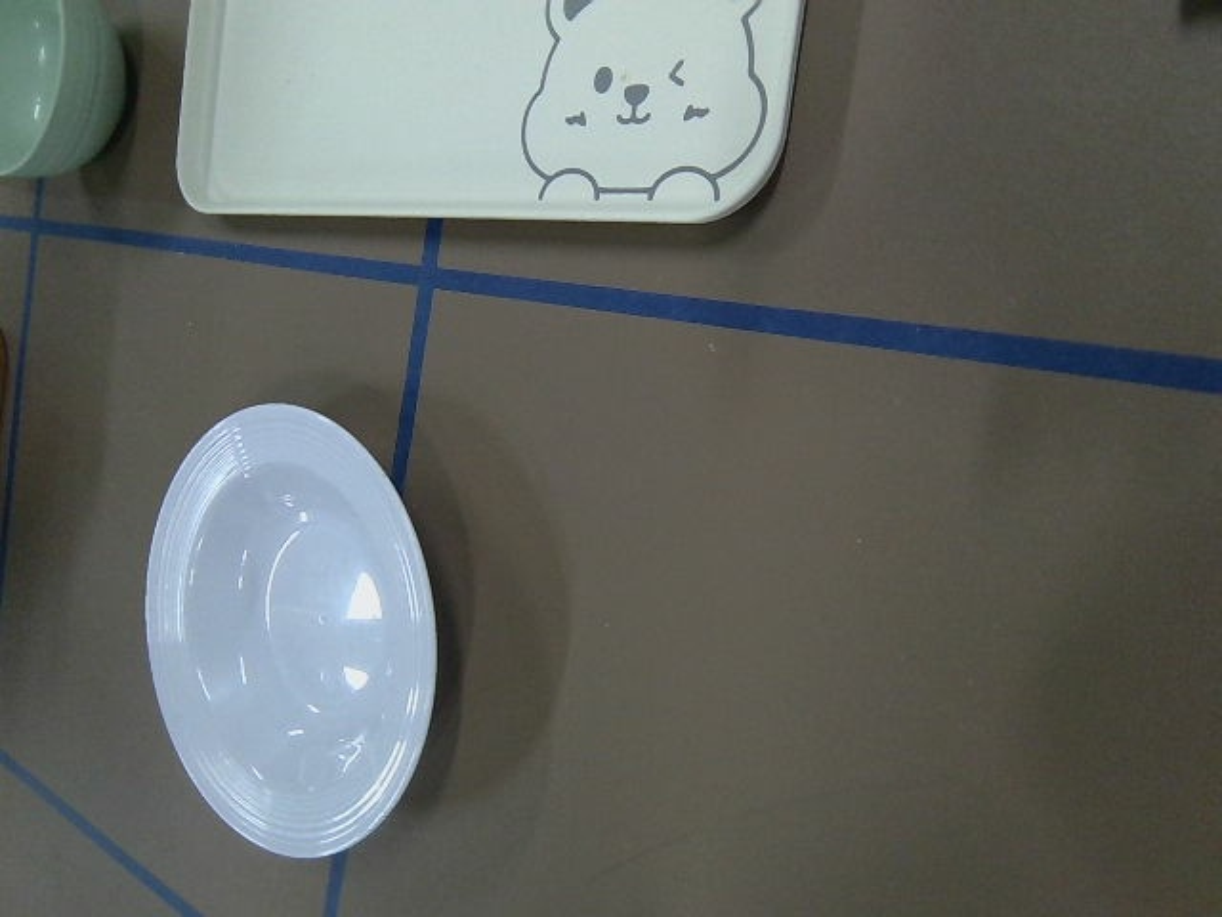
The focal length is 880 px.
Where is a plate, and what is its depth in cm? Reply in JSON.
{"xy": [287, 631], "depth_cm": 47.0}
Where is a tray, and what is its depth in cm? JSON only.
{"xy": [380, 96], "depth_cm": 43.9}
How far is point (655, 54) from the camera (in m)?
0.355
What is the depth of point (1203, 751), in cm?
25.8
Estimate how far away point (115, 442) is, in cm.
57.8
